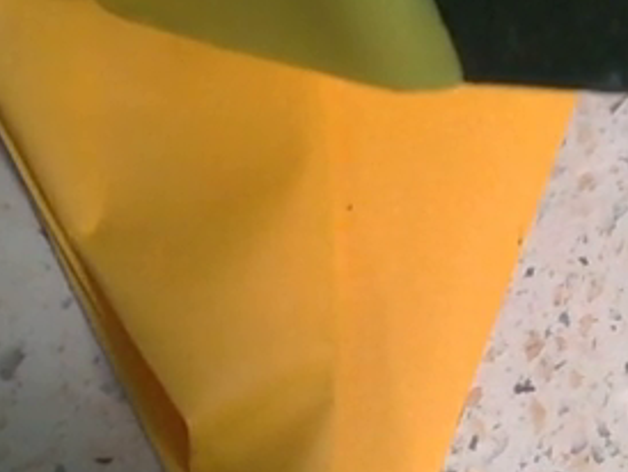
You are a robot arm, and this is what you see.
In camera coordinates, the point at (143, 360) has a depth of 0.08 m.
The point at (516, 172) and the point at (35, 292) are 0.05 m apart.
The Euclidean distance from the point at (619, 315) to the point at (390, 454) measures 0.04 m.
The depth of the point at (516, 172) is 0.10 m.
The point at (390, 454) appears at a camera distance of 0.09 m.
Measured point to point, the point at (535, 278) and the point at (312, 367) are 0.03 m apart.
In camera coordinates, the point at (535, 278) has a depth of 0.10 m.
